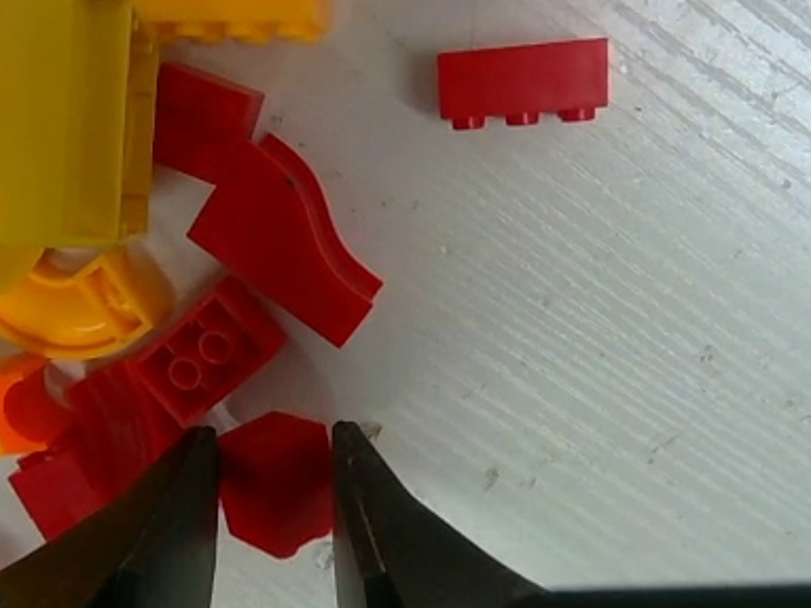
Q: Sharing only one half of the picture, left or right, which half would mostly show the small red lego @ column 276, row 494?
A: left
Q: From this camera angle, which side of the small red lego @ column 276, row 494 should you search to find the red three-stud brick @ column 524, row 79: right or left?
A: right
